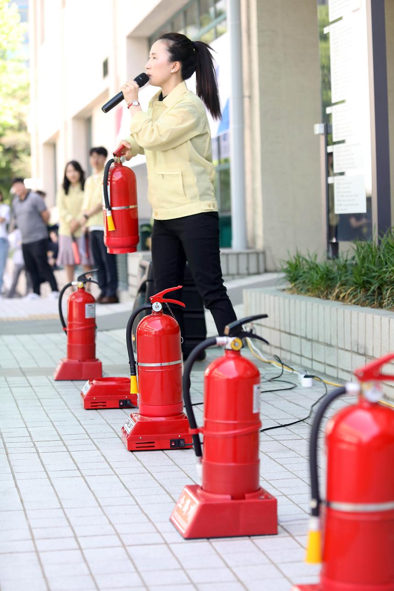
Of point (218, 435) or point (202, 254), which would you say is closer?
point (218, 435)

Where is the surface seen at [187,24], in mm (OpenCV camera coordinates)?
(-168, -4601, 14086)

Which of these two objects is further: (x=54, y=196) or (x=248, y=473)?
(x=54, y=196)

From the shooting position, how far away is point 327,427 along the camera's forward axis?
2197 millimetres

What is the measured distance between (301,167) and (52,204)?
819 inches

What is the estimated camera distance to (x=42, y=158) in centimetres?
3083

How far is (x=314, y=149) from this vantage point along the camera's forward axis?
1046cm

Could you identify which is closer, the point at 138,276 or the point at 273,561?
the point at 273,561

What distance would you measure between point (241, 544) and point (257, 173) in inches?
303

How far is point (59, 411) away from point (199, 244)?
4.60 ft

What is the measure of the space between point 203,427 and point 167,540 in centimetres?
44

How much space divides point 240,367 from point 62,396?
9.94 feet

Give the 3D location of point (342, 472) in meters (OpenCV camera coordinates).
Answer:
(0.37, 0.45, 2.12)

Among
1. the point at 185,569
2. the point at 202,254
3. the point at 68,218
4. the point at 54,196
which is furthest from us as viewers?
the point at 54,196

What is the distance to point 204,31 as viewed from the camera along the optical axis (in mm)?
13305

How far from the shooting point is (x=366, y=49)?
22.3ft

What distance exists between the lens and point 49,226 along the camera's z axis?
48.6 ft

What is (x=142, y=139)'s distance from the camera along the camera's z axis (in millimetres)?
4715

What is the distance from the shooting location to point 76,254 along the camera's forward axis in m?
12.5

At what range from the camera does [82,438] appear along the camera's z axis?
14.9ft

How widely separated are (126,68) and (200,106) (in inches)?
441

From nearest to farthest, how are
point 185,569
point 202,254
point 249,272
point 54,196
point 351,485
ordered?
point 351,485 → point 185,569 → point 202,254 → point 249,272 → point 54,196

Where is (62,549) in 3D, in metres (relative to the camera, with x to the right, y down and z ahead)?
(-0.48, 0.91, 2.96)
